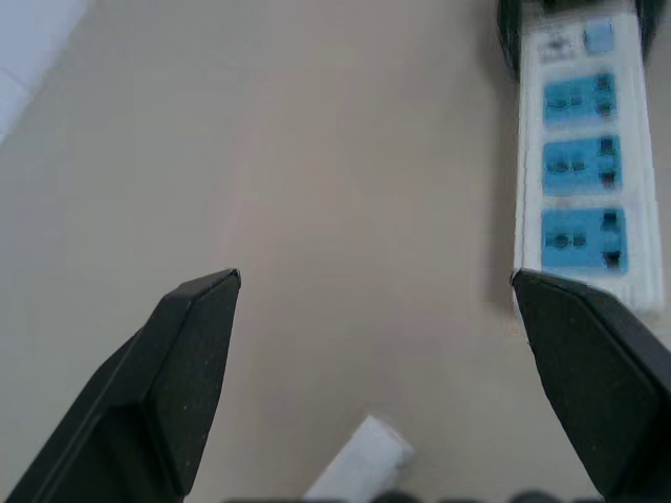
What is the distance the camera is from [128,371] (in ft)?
0.200

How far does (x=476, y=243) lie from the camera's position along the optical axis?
0.753 feet

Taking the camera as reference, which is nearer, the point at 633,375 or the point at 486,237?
the point at 633,375

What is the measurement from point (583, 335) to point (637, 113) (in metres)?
0.174

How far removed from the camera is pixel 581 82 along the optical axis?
0.212 m

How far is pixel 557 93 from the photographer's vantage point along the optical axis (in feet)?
0.706

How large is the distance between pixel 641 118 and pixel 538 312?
0.159 meters

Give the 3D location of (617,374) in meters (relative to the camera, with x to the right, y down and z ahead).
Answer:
(0.045, 0.019, 0.065)

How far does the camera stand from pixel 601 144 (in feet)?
0.637

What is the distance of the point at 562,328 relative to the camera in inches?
3.18

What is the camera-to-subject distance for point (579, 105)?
0.207m

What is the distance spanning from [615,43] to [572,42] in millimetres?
21

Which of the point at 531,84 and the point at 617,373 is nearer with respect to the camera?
the point at 617,373

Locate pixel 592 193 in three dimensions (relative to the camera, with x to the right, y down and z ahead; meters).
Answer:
(0.117, -0.027, 0.186)

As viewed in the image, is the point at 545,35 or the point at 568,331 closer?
the point at 568,331

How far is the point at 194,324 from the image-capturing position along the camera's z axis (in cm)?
7.3
